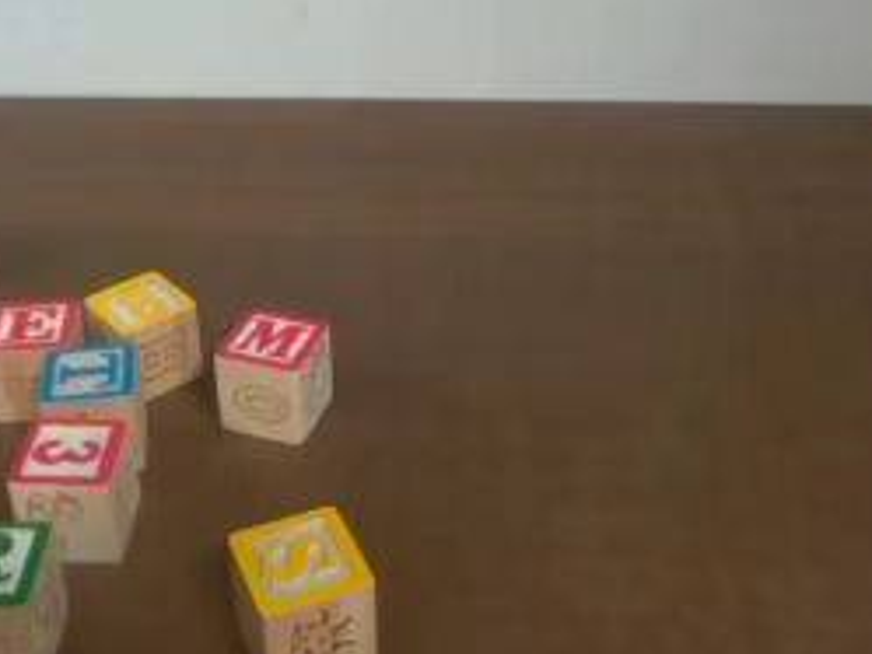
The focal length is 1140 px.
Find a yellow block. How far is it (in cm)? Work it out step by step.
Position in the image: (302, 564)
Edges: (247, 576), (355, 545)
Apparent span = sqrt((355 - 247)^2 + (576 - 545)^2) = 112 px
True span ≈ 2.9 cm
Depth = focal length * true span / apparent span = 1140 * 2.9 / 112 = 29.5 cm
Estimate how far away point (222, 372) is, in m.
0.380
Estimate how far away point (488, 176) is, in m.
0.544
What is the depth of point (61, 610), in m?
0.313
